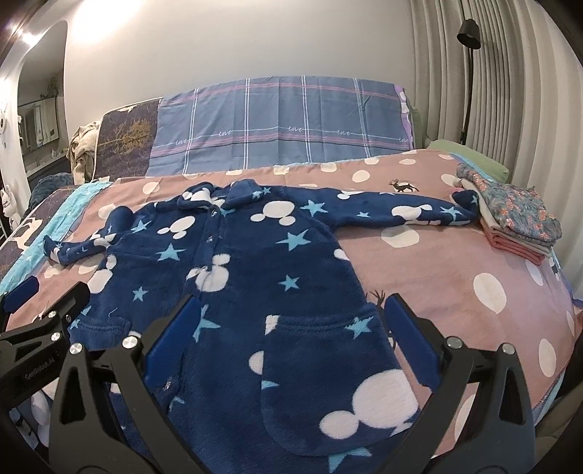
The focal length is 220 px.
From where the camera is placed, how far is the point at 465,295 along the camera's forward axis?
22.8cm

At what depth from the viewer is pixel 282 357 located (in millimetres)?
187

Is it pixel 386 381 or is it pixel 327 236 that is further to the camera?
pixel 327 236

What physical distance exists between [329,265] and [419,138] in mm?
1338

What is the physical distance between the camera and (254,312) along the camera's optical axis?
23.8 centimetres

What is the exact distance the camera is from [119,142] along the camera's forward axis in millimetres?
982

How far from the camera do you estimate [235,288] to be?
0.268 m

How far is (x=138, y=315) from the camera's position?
21.7cm

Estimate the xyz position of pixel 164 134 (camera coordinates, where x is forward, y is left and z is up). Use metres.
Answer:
(1.029, 0.714, 0.545)

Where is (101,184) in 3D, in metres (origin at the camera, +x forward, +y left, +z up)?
(0.684, 0.806, 0.199)

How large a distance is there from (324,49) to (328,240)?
1352 mm

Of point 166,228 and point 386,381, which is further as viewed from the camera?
point 166,228

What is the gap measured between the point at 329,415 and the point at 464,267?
11.40 inches

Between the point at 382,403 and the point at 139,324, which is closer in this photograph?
the point at 382,403

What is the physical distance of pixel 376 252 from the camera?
330 millimetres

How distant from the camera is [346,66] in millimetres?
1104

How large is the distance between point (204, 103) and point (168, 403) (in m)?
1.306
